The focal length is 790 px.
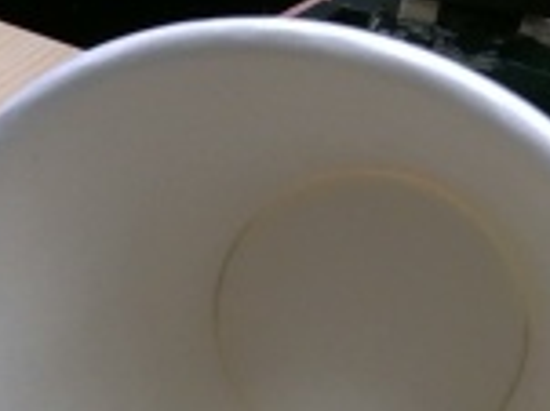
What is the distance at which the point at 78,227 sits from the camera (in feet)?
0.265

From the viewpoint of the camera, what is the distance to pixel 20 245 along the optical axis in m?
0.076

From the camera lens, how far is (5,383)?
0.080 meters

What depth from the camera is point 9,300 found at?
78 mm

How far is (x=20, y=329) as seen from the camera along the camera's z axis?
8.0 cm

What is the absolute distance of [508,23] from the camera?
184mm

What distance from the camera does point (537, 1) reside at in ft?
0.580
